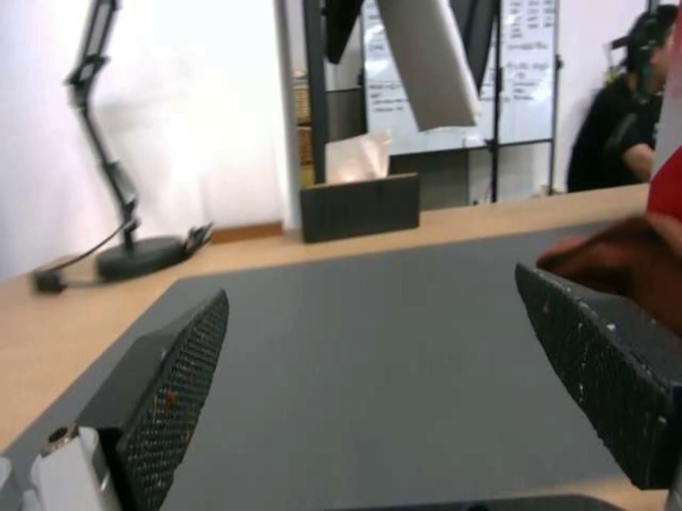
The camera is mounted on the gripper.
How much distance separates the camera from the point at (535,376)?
That's 24.4 centimeters.
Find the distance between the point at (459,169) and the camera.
Roughly 290.8 centimeters from the viewpoint.
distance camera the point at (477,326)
Depth: 30.5 centimeters.
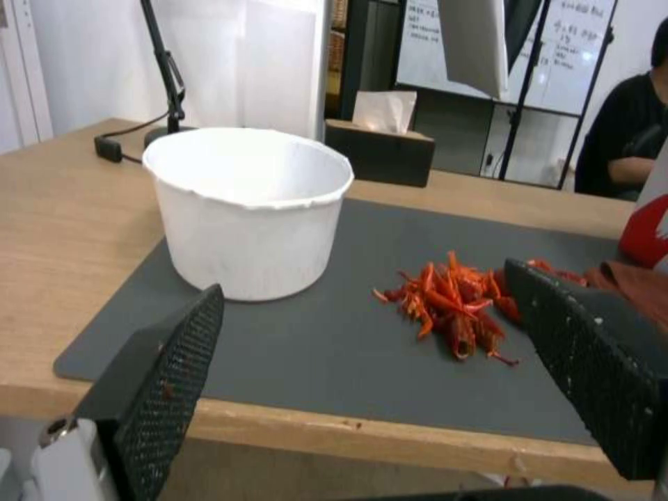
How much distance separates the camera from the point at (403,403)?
That's 27.6 centimeters.
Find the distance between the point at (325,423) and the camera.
Roughly 25.4 centimeters from the viewpoint.
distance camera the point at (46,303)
Depth: 28.3 centimeters.
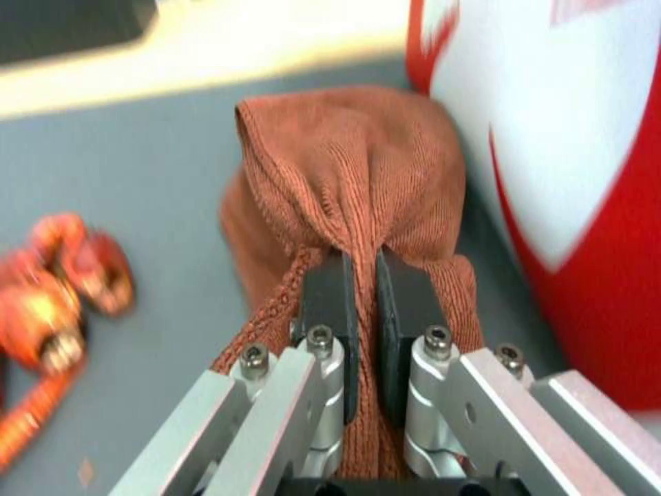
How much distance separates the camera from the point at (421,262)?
That's 14.1 centimeters.
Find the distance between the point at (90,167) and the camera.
Roughly 29.4 centimeters from the viewpoint.
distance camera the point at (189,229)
Depth: 23.4 centimeters.
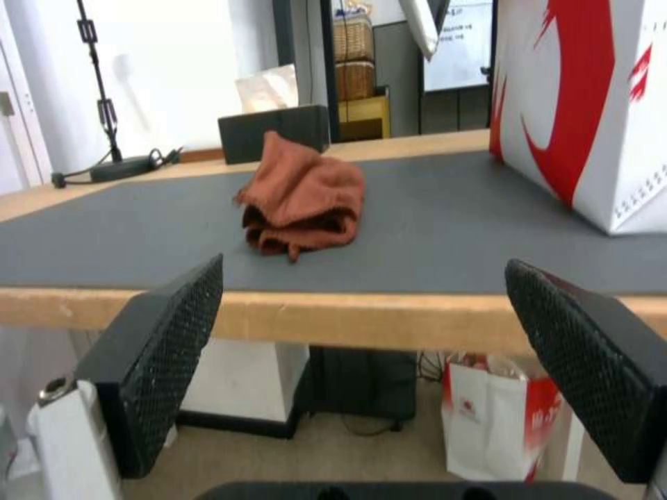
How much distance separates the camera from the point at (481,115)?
That's 246.9 centimeters.
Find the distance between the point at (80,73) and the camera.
Roughly 97.3 centimeters from the viewpoint.
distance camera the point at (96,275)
Depth: 28.3 centimeters.
